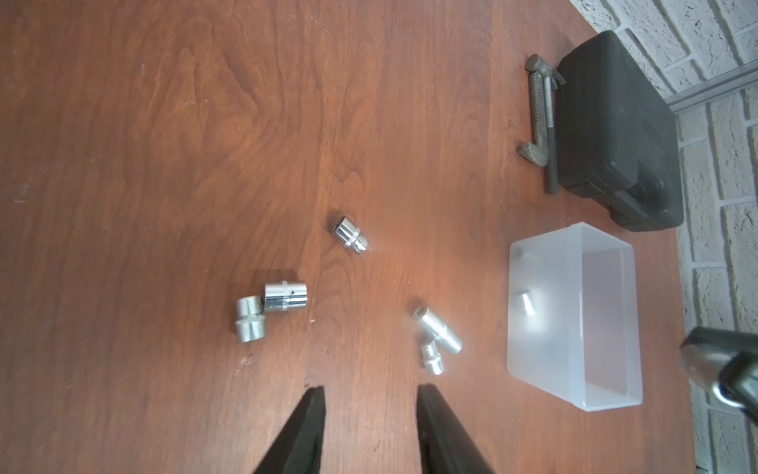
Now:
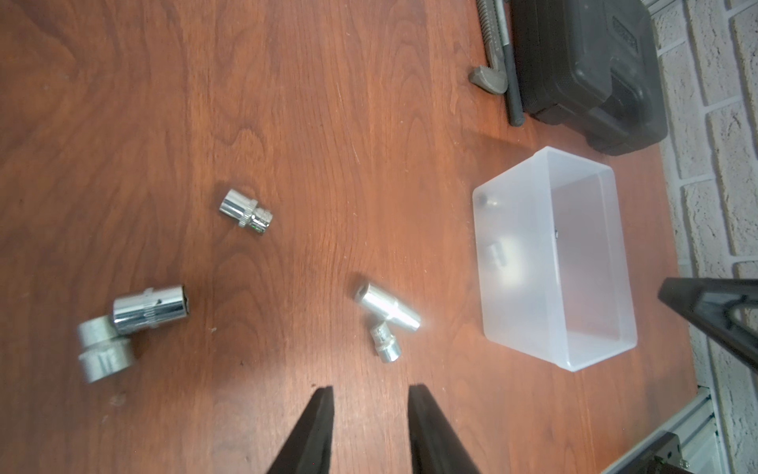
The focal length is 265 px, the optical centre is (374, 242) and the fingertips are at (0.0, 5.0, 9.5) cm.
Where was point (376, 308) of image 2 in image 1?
[430, 328]
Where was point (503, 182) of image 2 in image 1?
[539, 242]
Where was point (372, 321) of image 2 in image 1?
[423, 338]
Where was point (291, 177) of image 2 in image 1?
[379, 213]
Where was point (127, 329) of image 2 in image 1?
[270, 309]
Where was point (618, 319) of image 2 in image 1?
[626, 378]
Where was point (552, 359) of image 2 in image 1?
[568, 398]
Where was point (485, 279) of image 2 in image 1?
[513, 321]
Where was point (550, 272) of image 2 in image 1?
[574, 325]
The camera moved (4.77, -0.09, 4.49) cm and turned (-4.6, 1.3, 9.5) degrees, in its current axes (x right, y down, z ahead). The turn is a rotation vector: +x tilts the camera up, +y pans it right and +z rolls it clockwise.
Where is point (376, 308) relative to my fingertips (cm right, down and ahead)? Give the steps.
In image 1: (430, 328)
Lens distortion: small
With the camera's turn undone = (430, 328) rotated by (4.6, -1.3, -9.5) degrees = (434, 295)
Disparity in x = 434 - 376 = 58 px
Pixels from centre = 434 - 374 = 60 px
Depth = (focal length · move right - pixels from centre · move ahead) / disparity = (265 · 4.77 - 60 · 4.49) / 58 = (1264.05 - 269.4) / 58 = 994.65 / 58 = 17.1 cm
Right of the camera ≈ 0.2 cm
Down from the camera ≈ 4.0 cm
Offset = (right, down, depth) - fingertips = (0.2, 4.0, 17.1) - (0.0, 5.0, 9.5) = (0.2, -1.0, 7.6) cm
Between the fingers? no
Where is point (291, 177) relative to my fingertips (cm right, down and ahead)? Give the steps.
In image 1: (379, 213)
Lens distortion: small
With the camera's turn undone = (379, 213) rotated by (4.6, -1.3, -9.5) degrees = (366, 191)
Disparity in x = 366 - 291 = 75 px
Pixels from centre = 366 - 374 = -8 px
Depth = (focal length · move right - pixels from centre · move ahead) / disparity = (265 · 4.77 - (-8) · 4.49) / 75 = (1264.05 - (-35.92)) / 75 = 1299.97 / 75 = 17.3 cm
Right of the camera ≈ -5.4 cm
Down from the camera ≈ -3.9 cm
Offset = (right, down, depth) - fingertips = (-5.4, -3.9, 17.3) - (0.0, 5.0, 9.5) = (-5.4, -8.9, 7.8) cm
Between the fingers? no
